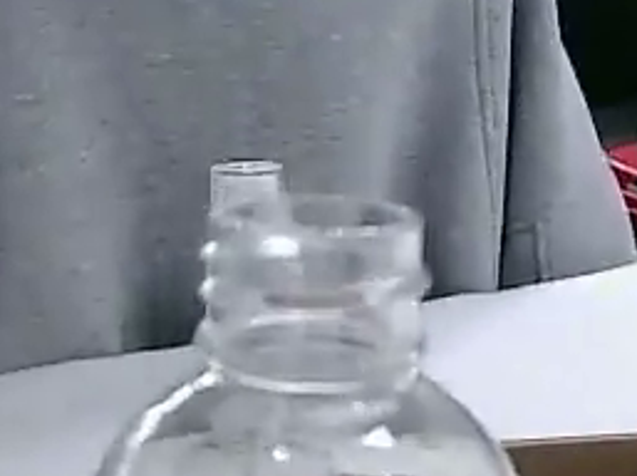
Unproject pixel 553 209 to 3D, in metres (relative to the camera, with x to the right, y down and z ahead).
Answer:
(0.120, -0.014, 0.578)

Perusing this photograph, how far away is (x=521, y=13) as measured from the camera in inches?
21.58

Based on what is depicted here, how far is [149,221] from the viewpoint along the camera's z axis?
0.483 m

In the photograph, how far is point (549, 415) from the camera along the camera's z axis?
0.454 meters

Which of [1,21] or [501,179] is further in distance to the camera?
[501,179]

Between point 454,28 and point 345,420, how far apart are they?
0.446 meters

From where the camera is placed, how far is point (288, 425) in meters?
0.094

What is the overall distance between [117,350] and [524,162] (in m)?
0.226

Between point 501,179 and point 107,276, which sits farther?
point 501,179

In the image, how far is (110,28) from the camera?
1.455 feet

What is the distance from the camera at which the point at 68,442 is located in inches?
17.16

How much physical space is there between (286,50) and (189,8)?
0.048m

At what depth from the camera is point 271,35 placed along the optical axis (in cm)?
47.7

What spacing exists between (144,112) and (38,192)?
0.179 feet

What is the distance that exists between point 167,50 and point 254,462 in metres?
0.381

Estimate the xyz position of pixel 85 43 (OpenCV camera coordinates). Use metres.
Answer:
(-0.091, -0.076, 0.440)

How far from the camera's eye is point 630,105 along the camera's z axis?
1997mm

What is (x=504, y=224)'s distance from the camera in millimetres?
581

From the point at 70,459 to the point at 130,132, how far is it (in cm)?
13.6

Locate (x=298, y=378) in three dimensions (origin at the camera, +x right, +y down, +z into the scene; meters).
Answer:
(-0.002, 0.012, 0.094)
